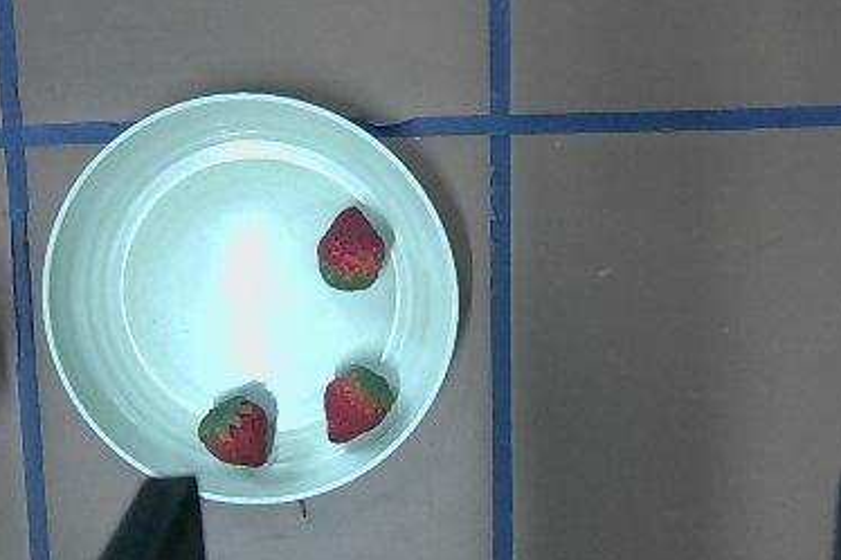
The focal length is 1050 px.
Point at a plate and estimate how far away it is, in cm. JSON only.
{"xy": [190, 300], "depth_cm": 51.7}
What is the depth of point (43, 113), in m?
0.51
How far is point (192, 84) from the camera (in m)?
0.51
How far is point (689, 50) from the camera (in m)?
0.50
